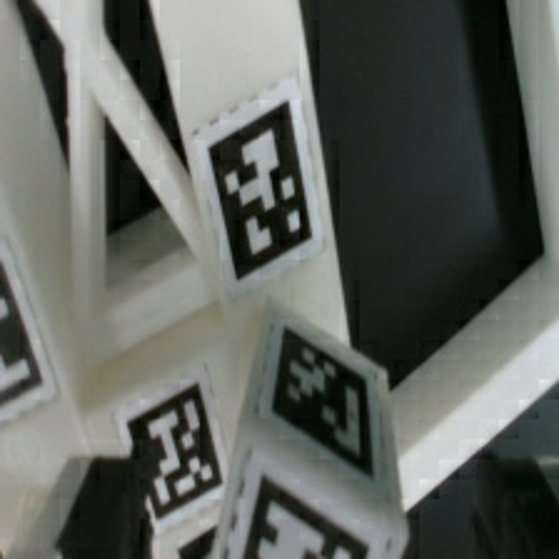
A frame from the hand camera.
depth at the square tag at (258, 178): 10 cm
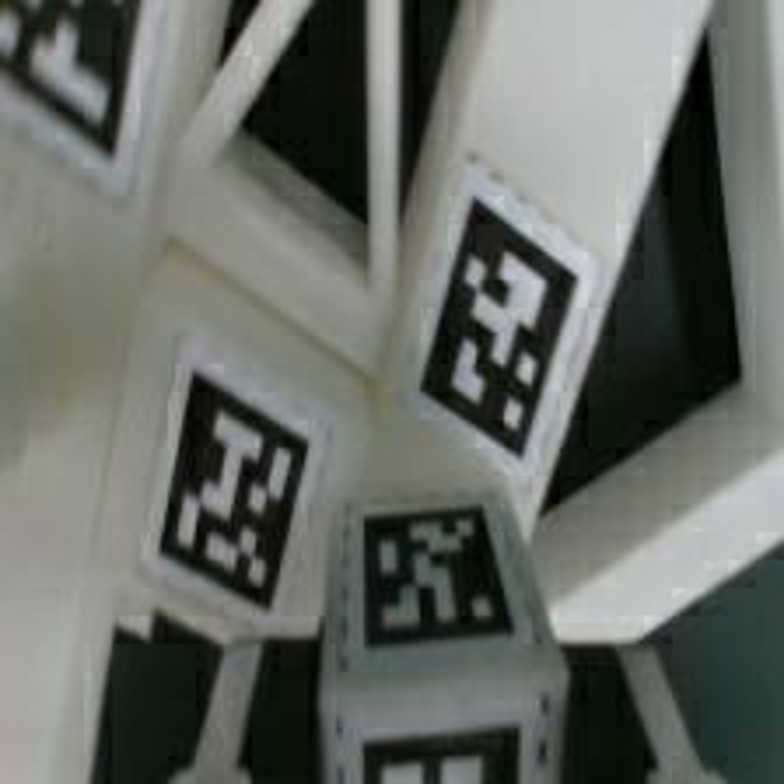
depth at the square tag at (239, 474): 9 cm
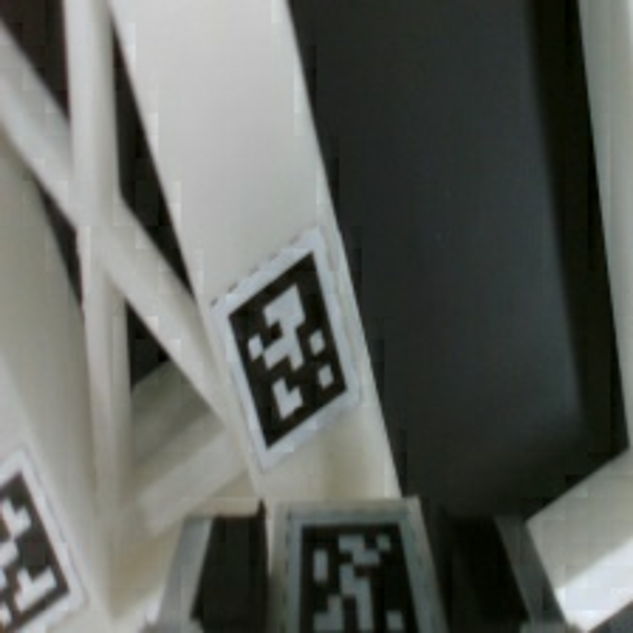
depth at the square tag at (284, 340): 10 cm
